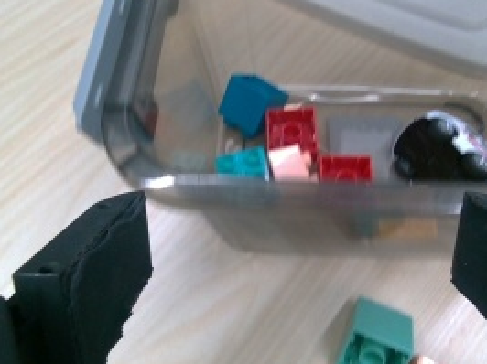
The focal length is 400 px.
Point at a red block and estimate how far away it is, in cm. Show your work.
Pixel: (341, 169)
Endpoints: (319, 169), (372, 169)
Apparent size = 372 − 319 = 53 px
Physical size ≈ 3.3 cm
Depth = focal length × physical size ÷ apparent size = 400 × 3.3 ÷ 53 = 24.9 cm
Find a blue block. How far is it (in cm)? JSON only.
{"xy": [253, 96], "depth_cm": 25.6}
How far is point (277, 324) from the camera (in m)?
0.233
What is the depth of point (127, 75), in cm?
14.7
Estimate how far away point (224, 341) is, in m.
0.230
